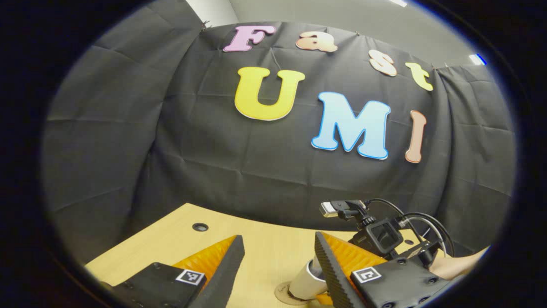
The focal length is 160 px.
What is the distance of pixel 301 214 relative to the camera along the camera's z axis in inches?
30.12

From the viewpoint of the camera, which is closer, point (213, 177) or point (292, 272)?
point (292, 272)

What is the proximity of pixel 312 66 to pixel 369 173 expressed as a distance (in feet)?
2.480

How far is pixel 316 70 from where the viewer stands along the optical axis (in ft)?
2.593

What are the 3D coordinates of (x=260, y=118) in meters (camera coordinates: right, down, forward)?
(-0.068, -0.208, 0.814)

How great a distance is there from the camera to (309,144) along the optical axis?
778 mm

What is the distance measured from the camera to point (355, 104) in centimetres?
75.8

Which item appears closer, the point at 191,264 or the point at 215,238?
the point at 191,264

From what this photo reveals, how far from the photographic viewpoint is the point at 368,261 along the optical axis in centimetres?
7.2

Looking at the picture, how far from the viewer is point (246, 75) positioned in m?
0.831

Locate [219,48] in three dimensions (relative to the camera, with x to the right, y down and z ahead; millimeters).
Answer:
(-392, -870, 862)

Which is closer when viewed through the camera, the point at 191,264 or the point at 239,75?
the point at 191,264

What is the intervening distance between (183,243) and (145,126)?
831mm

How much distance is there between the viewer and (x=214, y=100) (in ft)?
2.769

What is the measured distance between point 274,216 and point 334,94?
2.653ft

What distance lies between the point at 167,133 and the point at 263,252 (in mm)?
942

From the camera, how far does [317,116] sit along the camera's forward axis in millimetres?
780
